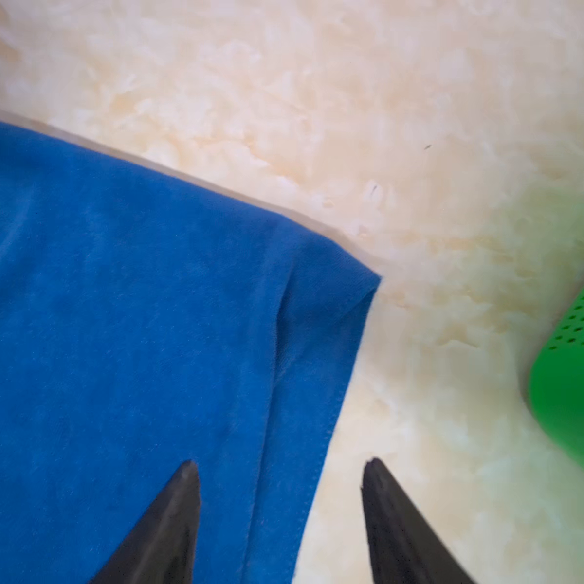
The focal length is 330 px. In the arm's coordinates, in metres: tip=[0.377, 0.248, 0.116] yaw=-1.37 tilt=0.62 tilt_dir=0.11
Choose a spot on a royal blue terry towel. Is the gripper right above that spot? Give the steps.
Royal blue terry towel: at (87, 323)
Where the gripper would land: (263, 412)
Error right in the picture ≈ -0.101 m
Error up in the picture ≈ 0.049 m
Picture right, in the arm's axes = (cos(yaw), sin(yaw)) = (cos(-1.37), sin(-1.37)) = (0.199, -0.980)
Picture up, in the arm's axes = (-sin(yaw), cos(yaw)) = (0.980, 0.199)
Move = error right · picture right + error up · picture up = -0.101 · (0.199, -0.980) + 0.049 · (0.980, 0.199) = (0.028, 0.109) m
New position = tip + move = (0.377, 0.248) + (0.028, 0.109) = (0.405, 0.357) m
Distance to move = √(0.028² + 0.109²) = 0.113 m
Lined up (within 0.02 m)? 0.113 ≥ 0.02, so no
